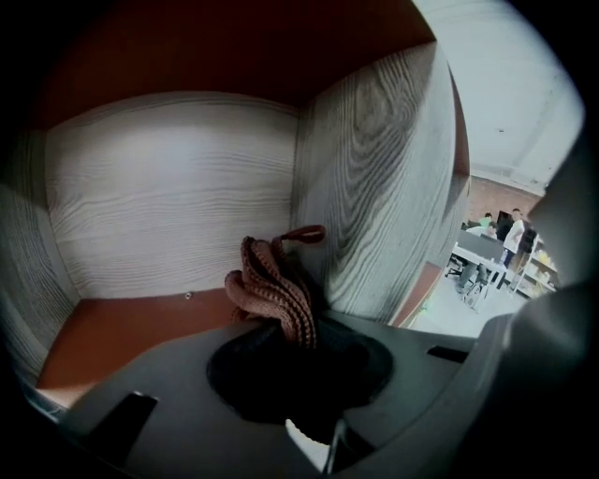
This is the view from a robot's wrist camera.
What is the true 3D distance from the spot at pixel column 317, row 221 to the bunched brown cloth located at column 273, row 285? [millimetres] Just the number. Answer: 68
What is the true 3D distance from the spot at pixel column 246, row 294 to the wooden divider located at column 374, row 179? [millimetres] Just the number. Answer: 95
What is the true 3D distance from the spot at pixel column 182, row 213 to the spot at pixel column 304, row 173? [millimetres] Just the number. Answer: 124
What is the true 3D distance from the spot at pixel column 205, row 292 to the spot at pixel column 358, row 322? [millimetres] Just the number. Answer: 163
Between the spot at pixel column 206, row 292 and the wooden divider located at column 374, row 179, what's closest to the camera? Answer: wooden divider located at column 374, row 179
